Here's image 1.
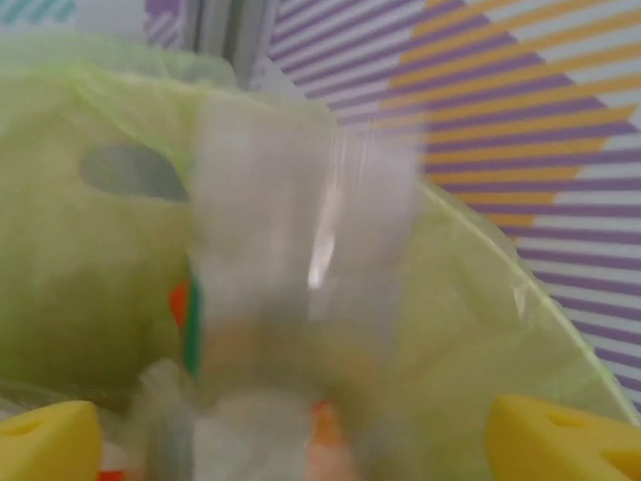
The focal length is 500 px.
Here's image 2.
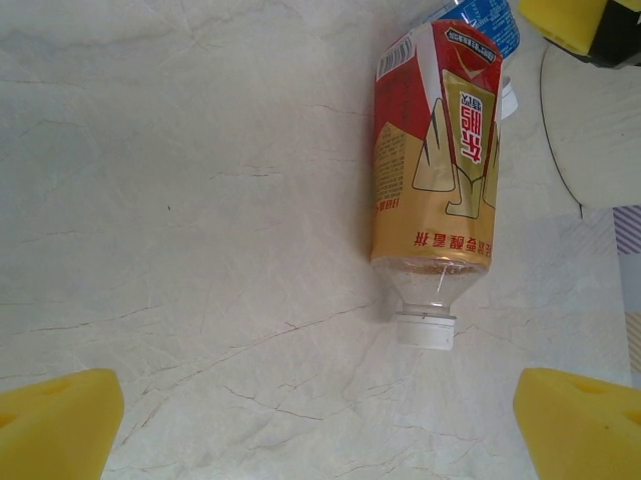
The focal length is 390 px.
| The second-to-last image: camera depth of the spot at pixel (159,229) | 207 millimeters |
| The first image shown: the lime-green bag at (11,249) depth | 185 millimeters |
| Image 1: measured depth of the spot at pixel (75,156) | 173 millimeters |
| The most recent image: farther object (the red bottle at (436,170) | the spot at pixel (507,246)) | The spot at pixel (507,246) |
